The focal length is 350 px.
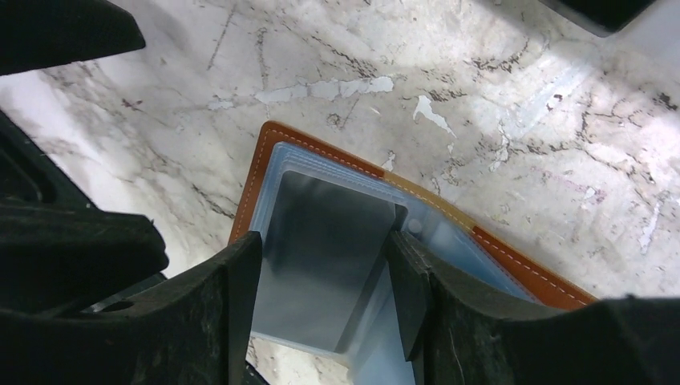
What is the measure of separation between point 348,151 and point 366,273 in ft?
0.179

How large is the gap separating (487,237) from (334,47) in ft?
0.325

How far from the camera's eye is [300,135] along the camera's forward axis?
0.157 metres

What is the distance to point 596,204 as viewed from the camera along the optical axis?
125mm

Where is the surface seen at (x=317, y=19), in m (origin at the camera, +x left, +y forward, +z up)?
(0.010, 0.141, 0.071)

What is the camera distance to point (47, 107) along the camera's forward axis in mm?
208

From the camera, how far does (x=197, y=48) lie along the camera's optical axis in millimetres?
163

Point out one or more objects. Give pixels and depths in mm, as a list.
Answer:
- grey-blue credit card (329,241): 150 mm

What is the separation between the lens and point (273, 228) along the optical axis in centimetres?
15.0

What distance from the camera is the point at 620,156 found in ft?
0.390

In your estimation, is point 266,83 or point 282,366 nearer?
point 266,83

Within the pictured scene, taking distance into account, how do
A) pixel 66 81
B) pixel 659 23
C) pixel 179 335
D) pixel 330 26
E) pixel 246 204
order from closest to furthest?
1. pixel 179 335
2. pixel 659 23
3. pixel 330 26
4. pixel 246 204
5. pixel 66 81

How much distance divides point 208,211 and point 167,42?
0.086m

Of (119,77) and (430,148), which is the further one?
(119,77)

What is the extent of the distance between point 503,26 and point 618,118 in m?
0.050

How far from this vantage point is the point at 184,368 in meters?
0.072

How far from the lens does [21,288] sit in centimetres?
5.9

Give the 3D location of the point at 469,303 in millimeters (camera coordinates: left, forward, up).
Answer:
(-26, 70, -22)
